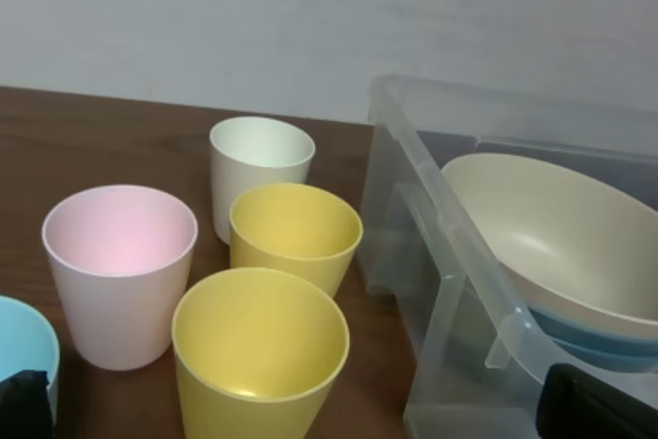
If a tape measure were stretched from the white cup at (262, 148) to the pink cup at (118, 233), which way would it unroll in the image, left or right? left
If the white cup at (262, 148) had been mistakenly moved to exactly where the pink cup at (118, 233) is, which way would it need to go back in the image, left or right? right
Cropping slivers off the image's upper edge, which object is lost sooner, the white cup at (262, 148) or the pink cup at (118, 233)? the white cup
